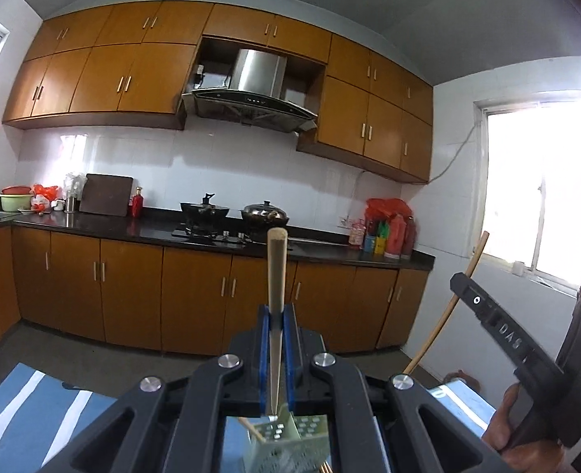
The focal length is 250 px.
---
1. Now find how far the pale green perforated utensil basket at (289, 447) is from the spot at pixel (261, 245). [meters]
around 1.28 m
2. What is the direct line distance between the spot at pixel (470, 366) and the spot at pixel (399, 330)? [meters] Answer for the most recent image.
around 0.70 m
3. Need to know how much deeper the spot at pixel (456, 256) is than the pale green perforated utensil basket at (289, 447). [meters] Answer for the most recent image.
around 1.38 m
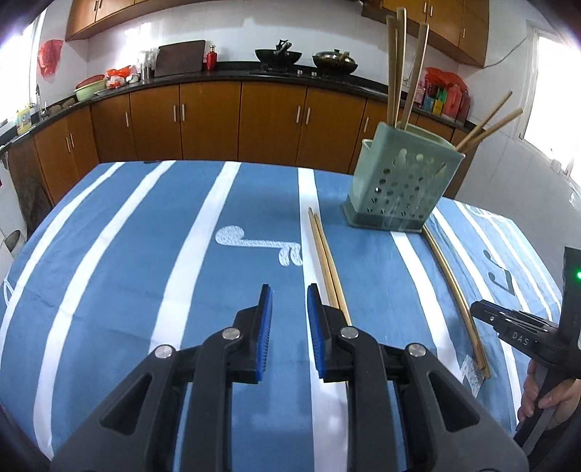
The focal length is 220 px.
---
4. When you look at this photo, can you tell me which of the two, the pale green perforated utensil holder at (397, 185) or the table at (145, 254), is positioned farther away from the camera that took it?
the pale green perforated utensil holder
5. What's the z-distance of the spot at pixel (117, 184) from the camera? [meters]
around 0.30 m
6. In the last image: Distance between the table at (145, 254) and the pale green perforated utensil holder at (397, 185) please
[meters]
around 0.31 m
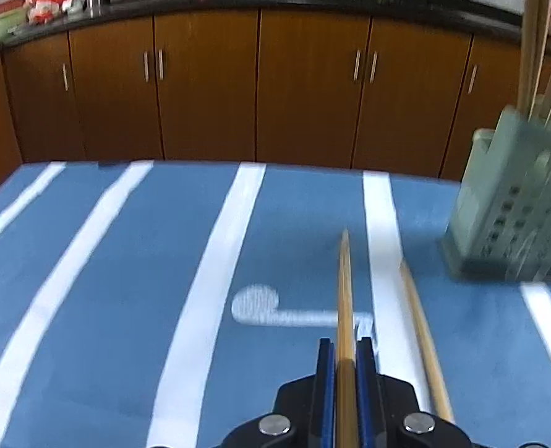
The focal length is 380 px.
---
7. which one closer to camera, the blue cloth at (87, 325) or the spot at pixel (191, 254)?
the blue cloth at (87, 325)
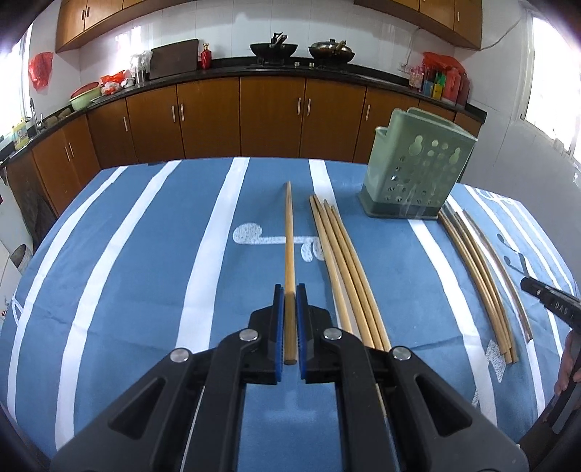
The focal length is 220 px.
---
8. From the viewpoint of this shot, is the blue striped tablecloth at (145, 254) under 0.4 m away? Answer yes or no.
yes
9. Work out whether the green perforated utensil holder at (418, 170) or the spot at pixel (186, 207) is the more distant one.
the spot at pixel (186, 207)
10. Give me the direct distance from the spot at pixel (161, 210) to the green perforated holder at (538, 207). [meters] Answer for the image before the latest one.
around 0.32 m
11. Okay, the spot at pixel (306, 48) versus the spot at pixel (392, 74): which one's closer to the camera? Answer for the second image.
the spot at pixel (392, 74)
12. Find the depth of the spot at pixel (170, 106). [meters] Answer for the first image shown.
around 1.26 m
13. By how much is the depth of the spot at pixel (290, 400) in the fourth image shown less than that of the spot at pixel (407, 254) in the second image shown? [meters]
0.14 m
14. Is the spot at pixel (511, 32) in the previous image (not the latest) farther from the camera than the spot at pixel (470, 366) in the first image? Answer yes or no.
no
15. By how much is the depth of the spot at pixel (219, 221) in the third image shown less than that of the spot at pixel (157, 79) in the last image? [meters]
0.77 m
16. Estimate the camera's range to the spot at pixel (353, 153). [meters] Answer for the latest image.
around 1.40 m
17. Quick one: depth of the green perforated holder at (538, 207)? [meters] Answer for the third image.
around 0.22 m
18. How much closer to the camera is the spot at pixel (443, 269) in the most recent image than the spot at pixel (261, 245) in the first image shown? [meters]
1.26 m
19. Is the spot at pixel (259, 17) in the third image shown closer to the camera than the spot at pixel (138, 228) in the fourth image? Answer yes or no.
no
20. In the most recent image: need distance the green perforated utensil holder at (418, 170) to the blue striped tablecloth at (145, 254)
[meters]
around 0.33 m
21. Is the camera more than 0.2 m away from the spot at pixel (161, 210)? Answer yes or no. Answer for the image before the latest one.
yes
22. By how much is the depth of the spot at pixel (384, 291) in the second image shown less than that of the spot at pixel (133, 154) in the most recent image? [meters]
0.97 m
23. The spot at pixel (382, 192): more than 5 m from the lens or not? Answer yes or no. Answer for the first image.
no
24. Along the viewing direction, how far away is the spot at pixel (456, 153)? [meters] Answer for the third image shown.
around 1.40 m
